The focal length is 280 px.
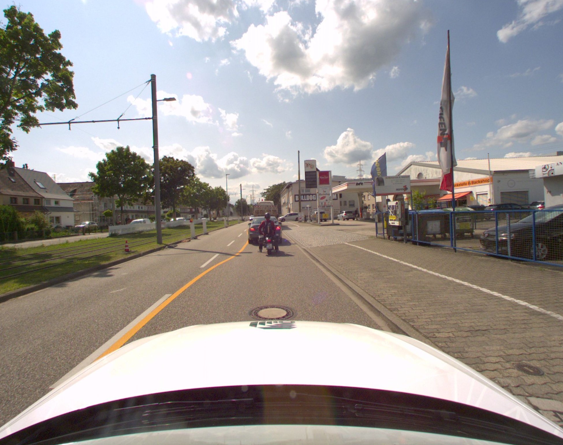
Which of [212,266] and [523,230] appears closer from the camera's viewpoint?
[523,230]

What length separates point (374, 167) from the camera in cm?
2385

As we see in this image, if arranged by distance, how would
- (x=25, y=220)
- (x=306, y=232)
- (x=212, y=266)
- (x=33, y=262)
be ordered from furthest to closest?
(x=25, y=220)
(x=306, y=232)
(x=33, y=262)
(x=212, y=266)

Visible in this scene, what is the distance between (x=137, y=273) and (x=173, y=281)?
2143mm

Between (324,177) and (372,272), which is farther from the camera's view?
(324,177)

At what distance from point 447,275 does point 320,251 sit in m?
5.20

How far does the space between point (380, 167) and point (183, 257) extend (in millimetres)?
18378

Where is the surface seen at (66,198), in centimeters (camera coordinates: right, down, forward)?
(-3688, -409, 4593)

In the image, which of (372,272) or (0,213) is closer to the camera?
(372,272)

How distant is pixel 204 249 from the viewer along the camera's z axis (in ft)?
43.8

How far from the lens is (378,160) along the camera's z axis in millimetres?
23414

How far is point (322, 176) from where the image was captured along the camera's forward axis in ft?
106

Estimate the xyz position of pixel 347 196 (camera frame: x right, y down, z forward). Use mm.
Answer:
(15274, -6033, 67010)

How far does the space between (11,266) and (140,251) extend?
4.57m

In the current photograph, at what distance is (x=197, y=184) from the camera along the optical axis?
208 feet

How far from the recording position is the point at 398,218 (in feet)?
39.0

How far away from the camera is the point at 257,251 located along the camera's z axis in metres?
11.8

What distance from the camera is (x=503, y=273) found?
606cm

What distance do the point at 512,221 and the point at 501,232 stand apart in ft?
1.52

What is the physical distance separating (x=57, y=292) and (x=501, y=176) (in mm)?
34988

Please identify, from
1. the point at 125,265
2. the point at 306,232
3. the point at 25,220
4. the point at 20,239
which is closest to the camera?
the point at 125,265

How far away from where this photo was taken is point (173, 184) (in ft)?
143

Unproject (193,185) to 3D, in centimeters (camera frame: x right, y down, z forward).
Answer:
(-2018, -833, 6274)
